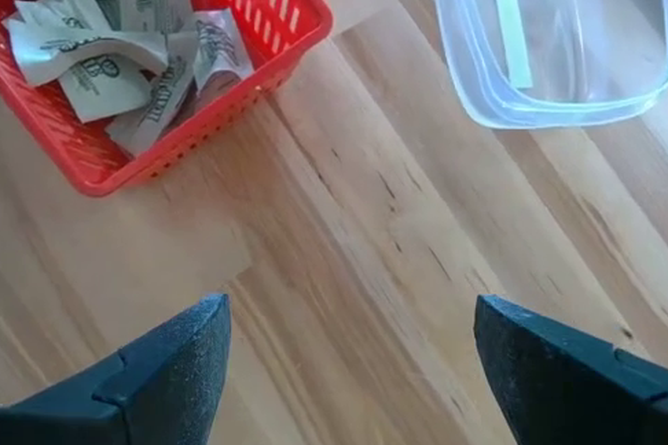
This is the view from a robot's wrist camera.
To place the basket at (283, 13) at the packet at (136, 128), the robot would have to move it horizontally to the left in the image.
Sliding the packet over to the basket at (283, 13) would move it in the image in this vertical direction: up.
